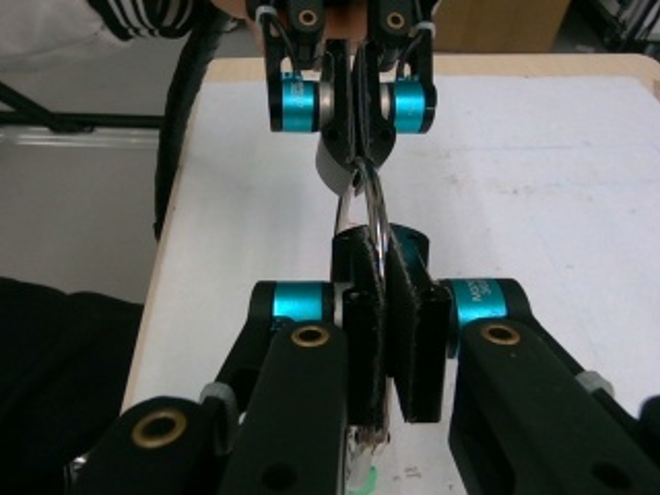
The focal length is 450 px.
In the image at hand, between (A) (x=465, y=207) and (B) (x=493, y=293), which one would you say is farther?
(A) (x=465, y=207)

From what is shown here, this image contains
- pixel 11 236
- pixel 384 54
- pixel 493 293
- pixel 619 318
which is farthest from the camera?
pixel 11 236

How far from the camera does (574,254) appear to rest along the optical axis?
1.142 feet

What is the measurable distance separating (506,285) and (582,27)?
2.433m

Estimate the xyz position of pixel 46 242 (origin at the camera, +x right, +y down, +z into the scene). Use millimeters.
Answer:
(-758, -14, 1190)

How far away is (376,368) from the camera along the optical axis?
0.084 meters

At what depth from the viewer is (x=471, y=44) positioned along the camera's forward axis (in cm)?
181.9

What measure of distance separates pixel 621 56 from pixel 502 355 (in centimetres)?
69.4

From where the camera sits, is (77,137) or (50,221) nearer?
(50,221)

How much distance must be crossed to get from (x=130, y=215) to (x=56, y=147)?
45.0 centimetres

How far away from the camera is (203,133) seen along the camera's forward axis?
441 millimetres

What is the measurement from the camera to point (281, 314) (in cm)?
8.9

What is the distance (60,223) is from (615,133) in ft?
4.263

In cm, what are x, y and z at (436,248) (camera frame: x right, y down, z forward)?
(8.3, 0.1, 34.9)

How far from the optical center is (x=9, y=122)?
59.31 inches

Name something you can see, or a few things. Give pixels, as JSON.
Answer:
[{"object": "ring", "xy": [370, 211]}]

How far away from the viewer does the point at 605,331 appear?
305 mm

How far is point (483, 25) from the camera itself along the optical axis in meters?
1.761
